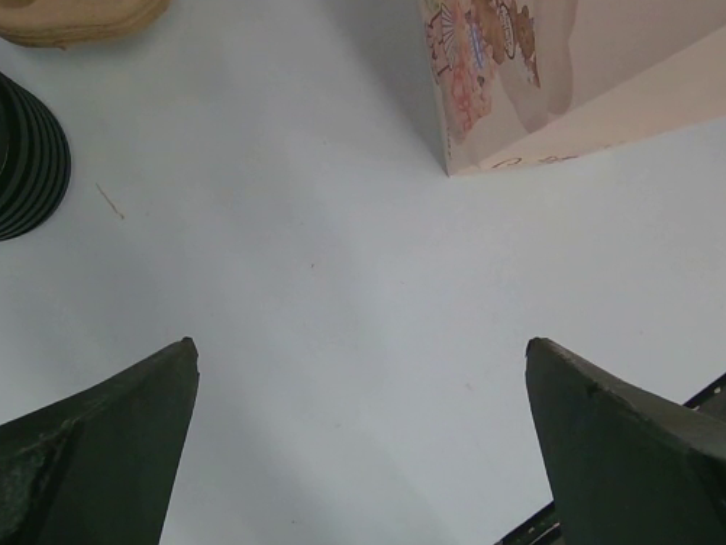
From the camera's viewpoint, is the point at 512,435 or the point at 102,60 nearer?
the point at 102,60

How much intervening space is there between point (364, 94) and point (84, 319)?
0.214 metres

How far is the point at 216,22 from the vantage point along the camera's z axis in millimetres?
335

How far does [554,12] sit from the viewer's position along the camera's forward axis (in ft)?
0.559

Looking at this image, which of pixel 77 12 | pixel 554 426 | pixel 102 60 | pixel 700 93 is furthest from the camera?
pixel 102 60

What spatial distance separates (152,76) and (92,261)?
0.114m

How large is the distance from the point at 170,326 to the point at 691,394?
0.340m

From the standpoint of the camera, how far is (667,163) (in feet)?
1.198

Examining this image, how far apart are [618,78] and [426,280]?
21.5 cm

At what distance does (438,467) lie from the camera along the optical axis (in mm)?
358

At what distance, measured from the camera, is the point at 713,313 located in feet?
1.220

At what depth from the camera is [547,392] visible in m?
0.131

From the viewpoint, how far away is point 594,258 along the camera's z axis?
0.363 meters

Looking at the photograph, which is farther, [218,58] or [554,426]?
[218,58]

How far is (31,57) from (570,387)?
345mm

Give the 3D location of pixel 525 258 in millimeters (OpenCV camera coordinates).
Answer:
(103, -9, 359)

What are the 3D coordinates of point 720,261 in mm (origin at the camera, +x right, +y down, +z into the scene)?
(237, -7, 371)

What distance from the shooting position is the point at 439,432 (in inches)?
14.08

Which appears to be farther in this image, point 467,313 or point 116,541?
point 467,313

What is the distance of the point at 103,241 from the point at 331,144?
0.480ft

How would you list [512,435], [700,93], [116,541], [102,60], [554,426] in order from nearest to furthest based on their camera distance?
[116,541]
[554,426]
[700,93]
[102,60]
[512,435]

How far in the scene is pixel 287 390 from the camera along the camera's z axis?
34.7 cm

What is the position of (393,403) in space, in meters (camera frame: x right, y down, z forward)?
(0.019, 0.082, 0.354)
